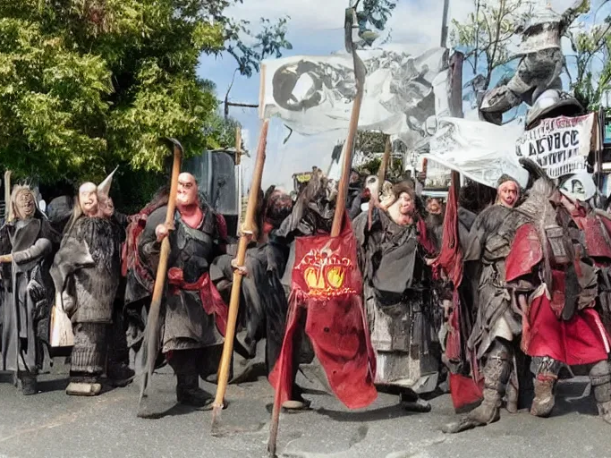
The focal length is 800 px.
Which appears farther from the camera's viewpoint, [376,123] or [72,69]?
[72,69]

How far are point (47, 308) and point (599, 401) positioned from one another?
4.87m

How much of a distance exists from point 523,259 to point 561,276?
30 centimetres

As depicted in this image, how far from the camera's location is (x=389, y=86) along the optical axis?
6.11 meters

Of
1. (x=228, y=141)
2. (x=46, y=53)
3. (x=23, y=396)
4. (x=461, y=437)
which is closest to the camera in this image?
(x=461, y=437)

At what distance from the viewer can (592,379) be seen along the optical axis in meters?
5.80

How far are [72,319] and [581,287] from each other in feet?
14.1

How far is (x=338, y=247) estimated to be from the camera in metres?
5.73

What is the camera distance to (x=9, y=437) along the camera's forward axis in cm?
579

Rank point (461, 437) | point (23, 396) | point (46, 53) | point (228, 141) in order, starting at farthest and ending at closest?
point (228, 141) → point (46, 53) → point (23, 396) → point (461, 437)

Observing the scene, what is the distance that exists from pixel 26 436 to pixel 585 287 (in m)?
4.18

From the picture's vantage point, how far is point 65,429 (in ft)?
19.5

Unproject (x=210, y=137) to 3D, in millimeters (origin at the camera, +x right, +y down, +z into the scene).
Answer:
(-2369, -2291, 20065)

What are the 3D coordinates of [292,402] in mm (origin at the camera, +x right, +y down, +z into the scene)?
(-99, 1371, 6335)

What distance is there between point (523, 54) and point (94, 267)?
32.7ft

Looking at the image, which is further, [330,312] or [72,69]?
[72,69]

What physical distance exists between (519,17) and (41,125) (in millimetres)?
11133

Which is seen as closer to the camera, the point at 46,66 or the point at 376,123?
the point at 376,123

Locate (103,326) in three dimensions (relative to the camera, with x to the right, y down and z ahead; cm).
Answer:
(-180, 87, 716)

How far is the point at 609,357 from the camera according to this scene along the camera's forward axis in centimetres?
578

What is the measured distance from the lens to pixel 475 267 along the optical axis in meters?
6.38

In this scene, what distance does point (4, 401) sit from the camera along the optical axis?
692 centimetres

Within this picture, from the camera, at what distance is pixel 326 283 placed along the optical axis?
572 centimetres
